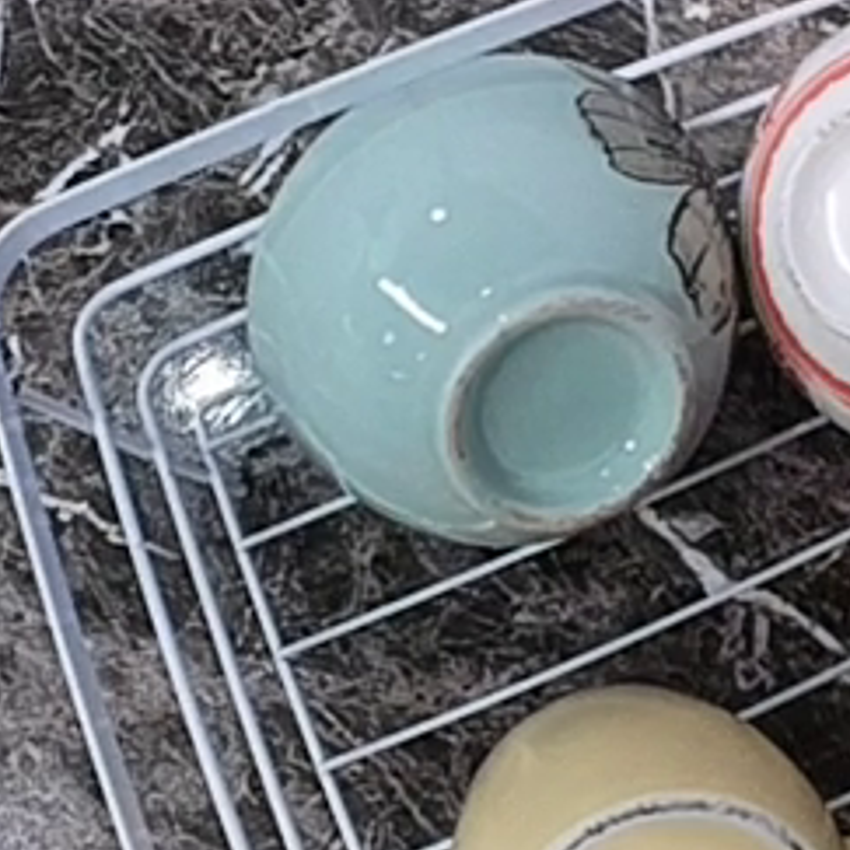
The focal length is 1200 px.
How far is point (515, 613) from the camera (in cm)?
31.1
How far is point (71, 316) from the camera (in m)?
0.36
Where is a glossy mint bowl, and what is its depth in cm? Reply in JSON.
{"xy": [494, 253], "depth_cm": 23.1}
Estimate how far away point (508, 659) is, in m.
0.31
